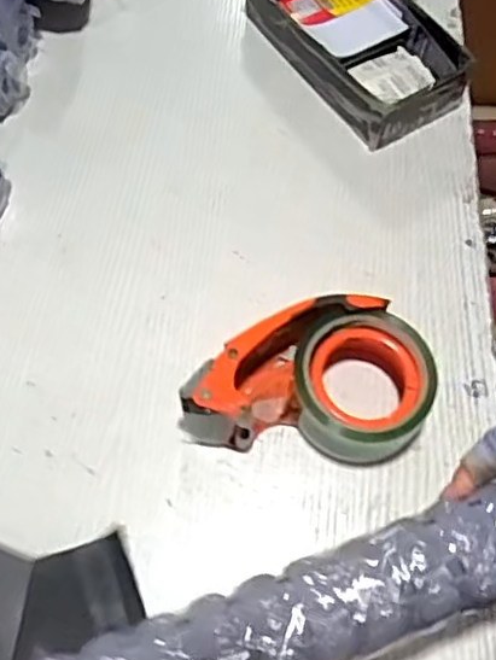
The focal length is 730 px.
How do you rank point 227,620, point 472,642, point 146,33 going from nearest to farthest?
point 227,620
point 472,642
point 146,33

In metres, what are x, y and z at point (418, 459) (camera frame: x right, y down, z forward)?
(0.114, 0.085, 0.511)

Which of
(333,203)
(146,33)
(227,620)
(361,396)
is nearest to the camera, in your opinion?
(227,620)

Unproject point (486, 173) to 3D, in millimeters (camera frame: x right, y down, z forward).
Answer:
(397, -262, 1195)

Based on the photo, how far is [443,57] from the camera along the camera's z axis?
2.045 ft

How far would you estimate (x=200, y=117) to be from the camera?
0.630 meters

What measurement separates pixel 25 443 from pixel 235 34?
1.397 ft

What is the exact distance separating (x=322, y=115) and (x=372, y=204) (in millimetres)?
103

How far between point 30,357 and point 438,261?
1.061ft

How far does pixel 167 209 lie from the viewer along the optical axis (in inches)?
23.26

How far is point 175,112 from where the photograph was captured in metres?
0.637

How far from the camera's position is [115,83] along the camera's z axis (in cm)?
65.1

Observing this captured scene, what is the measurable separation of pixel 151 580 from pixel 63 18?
0.505m

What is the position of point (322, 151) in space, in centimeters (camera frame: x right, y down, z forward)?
(6.6, -15.7, 62.5)

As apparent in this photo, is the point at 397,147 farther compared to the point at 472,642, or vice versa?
the point at 397,147

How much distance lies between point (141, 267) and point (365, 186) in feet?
0.657

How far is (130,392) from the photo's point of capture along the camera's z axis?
0.530 m

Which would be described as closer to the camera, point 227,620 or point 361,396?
point 227,620

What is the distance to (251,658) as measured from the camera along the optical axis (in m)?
0.366

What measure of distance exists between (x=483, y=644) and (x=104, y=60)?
55.6 cm

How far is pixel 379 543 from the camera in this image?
404 mm

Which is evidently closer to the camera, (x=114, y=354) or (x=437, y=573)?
(x=437, y=573)

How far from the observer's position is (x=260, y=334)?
489mm
